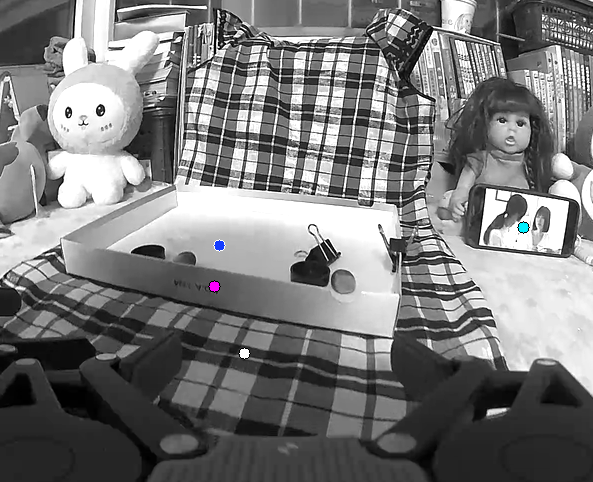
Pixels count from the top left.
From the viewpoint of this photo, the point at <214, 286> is 0.272 m away.
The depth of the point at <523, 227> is 0.420 m.
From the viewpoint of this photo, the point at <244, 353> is 0.232 m away.
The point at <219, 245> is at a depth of 0.391 m.
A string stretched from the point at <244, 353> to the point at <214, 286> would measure 0.063 m.
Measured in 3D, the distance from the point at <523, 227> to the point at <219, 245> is 0.377 m.
